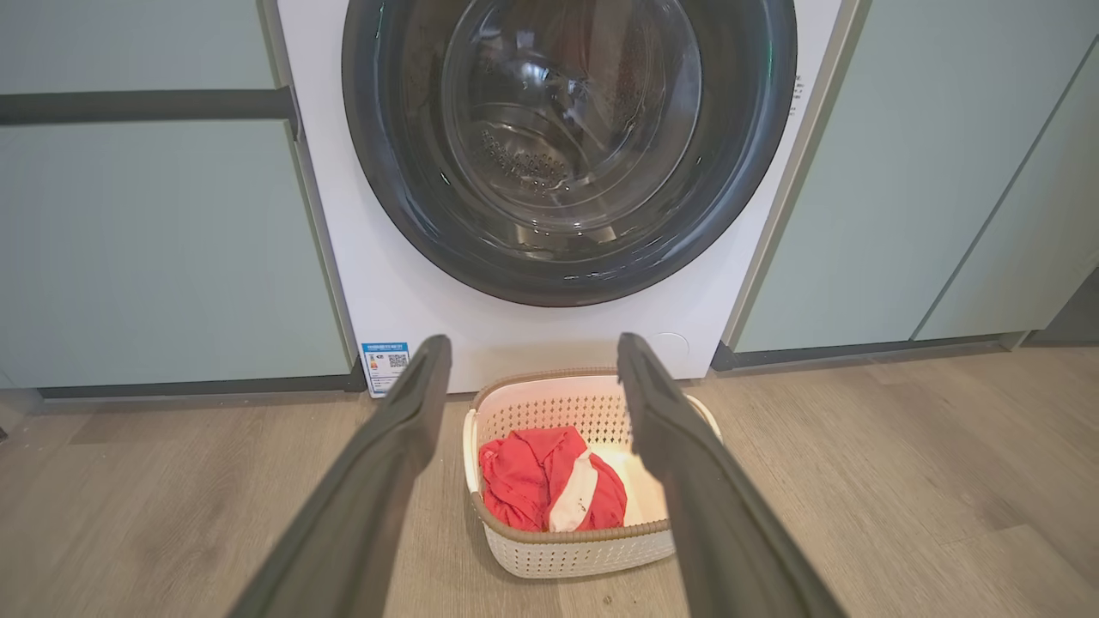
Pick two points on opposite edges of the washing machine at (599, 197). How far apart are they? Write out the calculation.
Actual size ~ 59.5 cm
Edges: (318, 197), (774, 197)
Apparent size = 774 - 318 = 456 px
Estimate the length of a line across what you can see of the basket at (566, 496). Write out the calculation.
Actual size ~ 24.8 cm
Edges: (542, 373), (582, 575)
Apparent size = sqrt((582 - 542)**2 + (575 - 373)**2) = 206 px
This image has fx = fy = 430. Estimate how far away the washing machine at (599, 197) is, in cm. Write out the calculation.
Distance = focal length * actual size / apparent size = 430 * 59.5 / 456 = 56.1 cm
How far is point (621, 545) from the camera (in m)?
0.449
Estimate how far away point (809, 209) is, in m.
0.614
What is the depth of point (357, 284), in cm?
58.2
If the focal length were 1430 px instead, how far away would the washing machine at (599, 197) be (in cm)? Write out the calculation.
Distance = focal length * actual size / apparent size = 1430 * 59.5 / 456 = 186.6 cm
